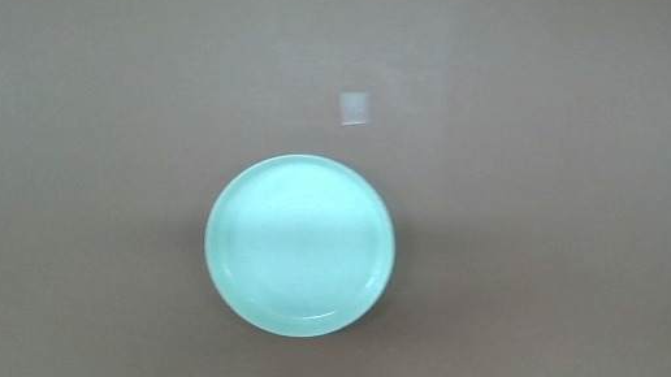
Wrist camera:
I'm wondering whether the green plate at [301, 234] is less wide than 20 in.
yes
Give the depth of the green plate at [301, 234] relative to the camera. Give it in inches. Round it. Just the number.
20
